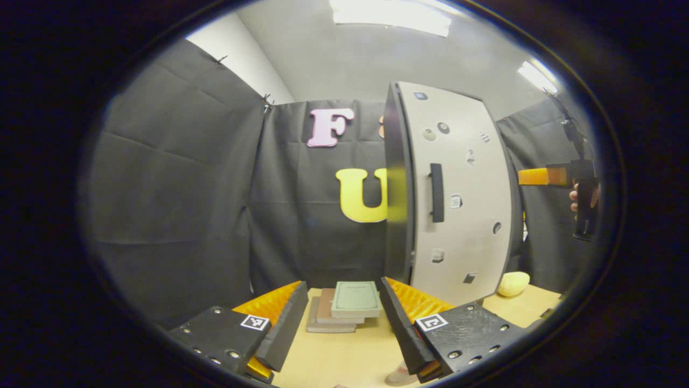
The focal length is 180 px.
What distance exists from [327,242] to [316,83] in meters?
2.46

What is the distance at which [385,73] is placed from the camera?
66.58 inches

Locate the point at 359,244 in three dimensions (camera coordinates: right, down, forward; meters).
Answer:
(0.087, 0.304, 0.912)

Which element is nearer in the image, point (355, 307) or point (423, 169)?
point (423, 169)

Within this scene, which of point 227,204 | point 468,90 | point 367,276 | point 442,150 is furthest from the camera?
point 468,90

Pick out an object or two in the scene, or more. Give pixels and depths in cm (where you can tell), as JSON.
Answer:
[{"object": "cabinet", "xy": [452, 194], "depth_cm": 38.9}, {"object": "counter", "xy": [344, 361]}]

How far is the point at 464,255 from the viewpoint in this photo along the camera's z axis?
36.9 centimetres

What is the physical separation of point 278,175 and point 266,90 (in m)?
1.42

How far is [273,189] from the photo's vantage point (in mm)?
938

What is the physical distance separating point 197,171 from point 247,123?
51.0 centimetres

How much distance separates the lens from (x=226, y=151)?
28.66 inches

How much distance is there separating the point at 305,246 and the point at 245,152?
0.72 meters

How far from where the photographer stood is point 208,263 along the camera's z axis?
55.2 centimetres

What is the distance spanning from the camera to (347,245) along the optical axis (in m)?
0.92

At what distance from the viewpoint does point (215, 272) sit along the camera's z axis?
0.57 meters

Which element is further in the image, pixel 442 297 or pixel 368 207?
pixel 368 207

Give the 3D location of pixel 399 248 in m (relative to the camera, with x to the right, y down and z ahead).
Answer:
(0.174, 0.186, 0.497)

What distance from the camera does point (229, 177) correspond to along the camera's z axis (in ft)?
2.51
